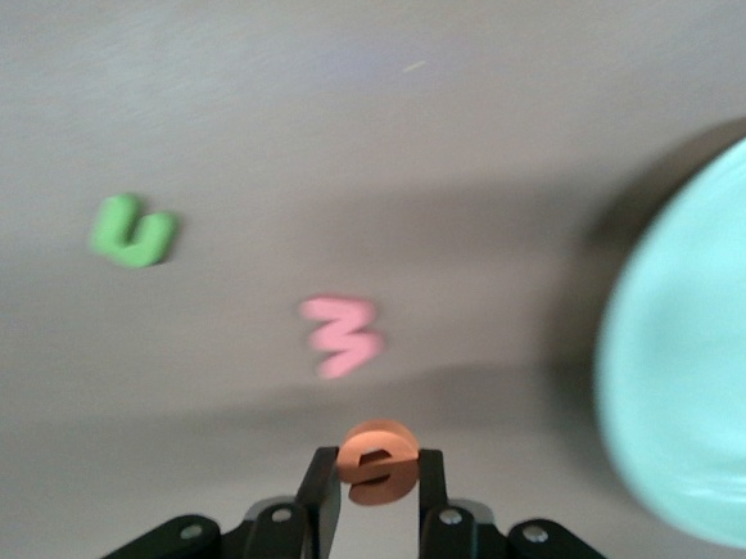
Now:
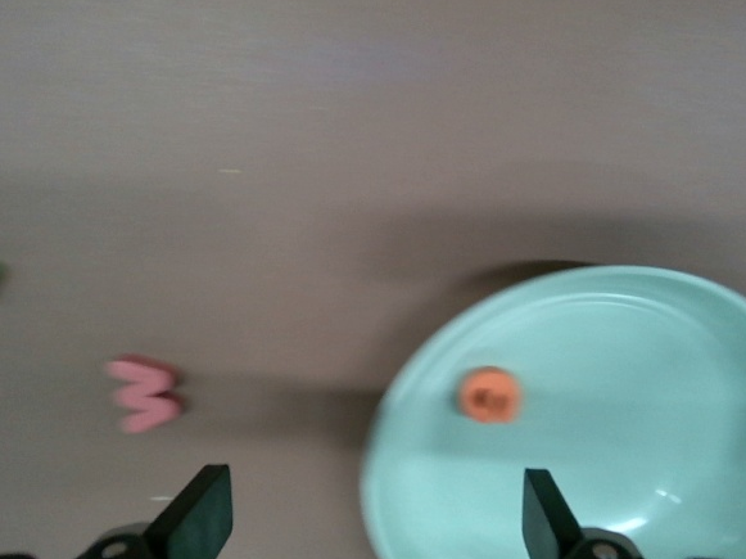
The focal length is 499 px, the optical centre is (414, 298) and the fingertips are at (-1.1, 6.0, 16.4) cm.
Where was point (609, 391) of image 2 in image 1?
out of view
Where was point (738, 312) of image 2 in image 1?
out of view
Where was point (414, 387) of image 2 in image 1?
[648, 276]
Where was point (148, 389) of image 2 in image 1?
[348, 326]
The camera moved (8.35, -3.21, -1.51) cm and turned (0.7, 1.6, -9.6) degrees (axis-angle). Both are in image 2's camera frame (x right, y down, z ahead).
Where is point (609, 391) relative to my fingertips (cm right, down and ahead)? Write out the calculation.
Same point in image 1: out of view, so can't triangulate
Depth by eye: about 22.6 cm
Right of the camera = (x - centre x) * depth / focal length = (609 - 414) * 22.6 / 499 = 8.8 cm
Down from the camera = (y - centre y) * depth / focal length = (391 - 298) * 22.6 / 499 = 4.2 cm
From the fingertips = (right, down, depth) - fingertips = (8.8, 4.2, 22.6) - (-1.1, 6.0, 16.4) = (9.9, -1.8, 6.2) cm
Is that point where the fingertips would close? no
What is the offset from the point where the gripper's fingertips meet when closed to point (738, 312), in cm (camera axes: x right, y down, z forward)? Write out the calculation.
Same point in image 1: out of view, so can't triangulate
Depth by eye: about 19.6 cm
Right of the camera: about 12.9 cm
Down from the camera: about 0.6 cm
From the fingertips = (right, down, depth) - fingertips = (12.9, 0.6, 19.6) - (-1.1, 6.0, 16.4) = (14.0, -5.4, 3.2) cm
Is that point where the fingertips would close? no
